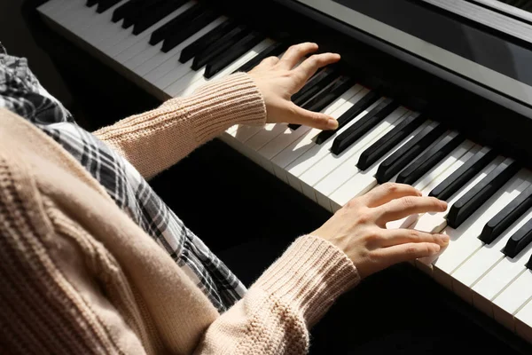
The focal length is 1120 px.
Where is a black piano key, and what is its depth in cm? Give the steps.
Pixel: (481, 193)
Endpoints: (447, 224), (516, 161)
Span in the image = √((516 − 447)² + (224 − 161)²) = 93 px
True span ≈ 9.0 cm
Depth = focal length × true span ÷ span in the image = 1120 × 9.0 ÷ 93 = 108.4 cm
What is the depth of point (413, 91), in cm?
117.8
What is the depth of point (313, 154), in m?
1.18
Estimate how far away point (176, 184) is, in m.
1.47
